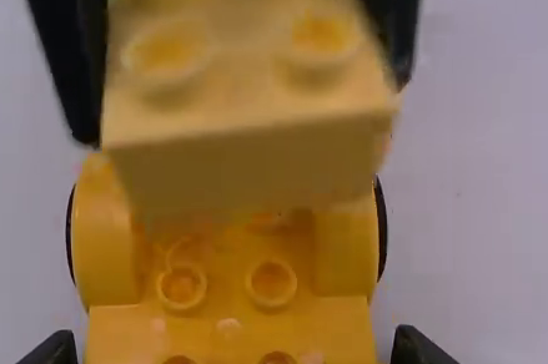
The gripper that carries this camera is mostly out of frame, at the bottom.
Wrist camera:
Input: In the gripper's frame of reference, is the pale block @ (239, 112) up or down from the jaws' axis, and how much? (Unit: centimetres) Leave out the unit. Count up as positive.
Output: 5.6
